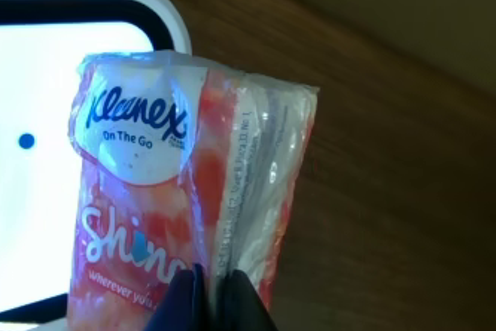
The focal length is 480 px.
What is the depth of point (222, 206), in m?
0.088
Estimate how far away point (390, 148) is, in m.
0.300
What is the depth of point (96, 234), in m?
0.107
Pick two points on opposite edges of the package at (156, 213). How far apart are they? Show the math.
True span ≈ 4.6 cm
Edge pixels: (79, 197), (280, 239)
Apparent span = √((280 - 79)² + (239 - 197)²) = 205 px
